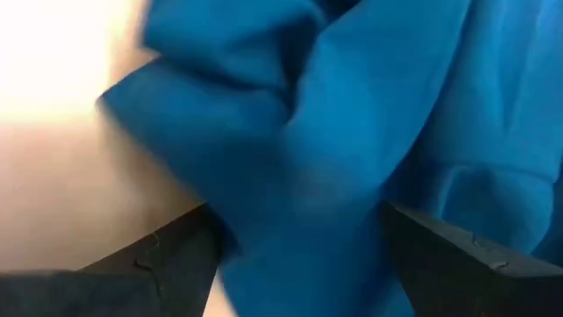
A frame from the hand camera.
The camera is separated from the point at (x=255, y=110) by 8.7 cm.
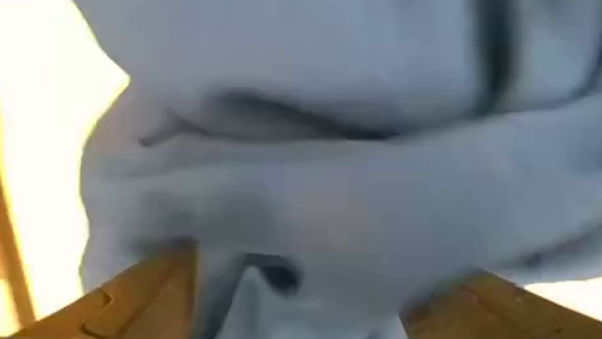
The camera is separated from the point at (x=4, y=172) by 27.1 cm.
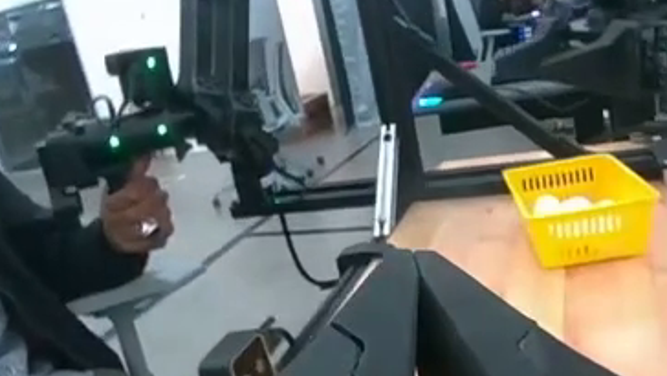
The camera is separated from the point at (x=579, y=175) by 62.0 cm.
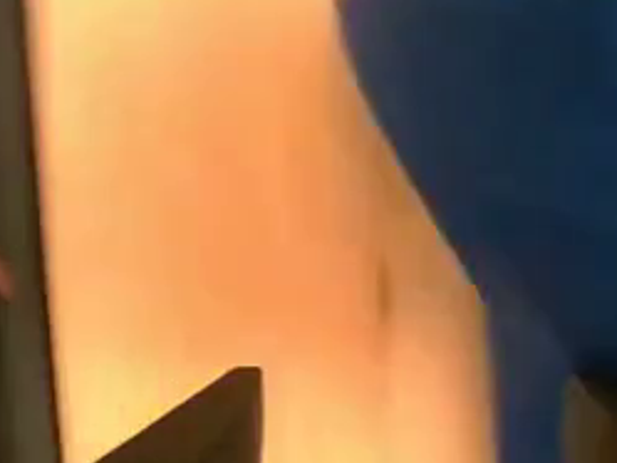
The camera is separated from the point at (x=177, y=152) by 13.9 cm.
